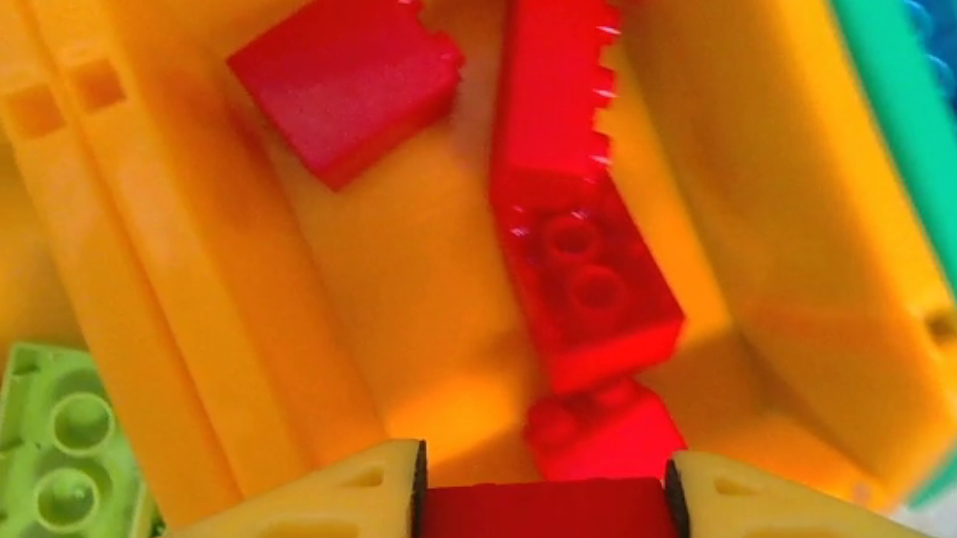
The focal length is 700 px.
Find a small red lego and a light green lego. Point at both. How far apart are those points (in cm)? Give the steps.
Small red lego: at (614, 429), depth ≈ 16.0 cm
Light green lego: at (71, 507), depth ≈ 14.6 cm
Offset across the image ≈ 11.7 cm
Depth offset = 16.0 - 14.6 = 1.4 cm
Total distance = sqrt(offset across the image^2 + depth offset^2) = sqrt(11.7^2 + 1.4^2) = 11.8 cm
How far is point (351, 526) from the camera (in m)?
0.07
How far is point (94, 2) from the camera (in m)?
0.10
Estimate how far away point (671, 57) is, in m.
0.17
